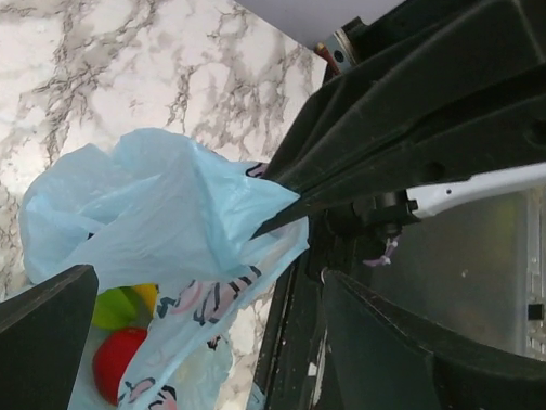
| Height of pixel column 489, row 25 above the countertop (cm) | 42.3 |
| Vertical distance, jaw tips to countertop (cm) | 34.1 |
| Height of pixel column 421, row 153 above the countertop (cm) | 39.0 |
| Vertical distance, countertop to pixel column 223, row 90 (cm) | 0.0 |
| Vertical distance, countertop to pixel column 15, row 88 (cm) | 0.0 |
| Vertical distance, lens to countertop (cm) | 47.8 |
